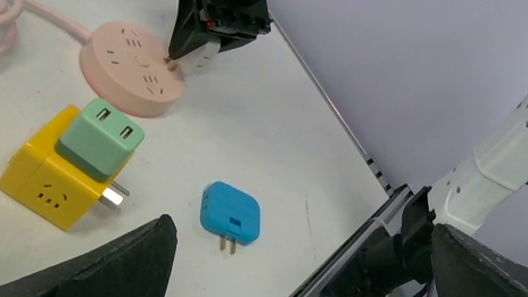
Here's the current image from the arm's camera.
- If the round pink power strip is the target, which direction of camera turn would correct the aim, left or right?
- left
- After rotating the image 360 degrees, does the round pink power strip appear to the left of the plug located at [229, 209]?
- yes
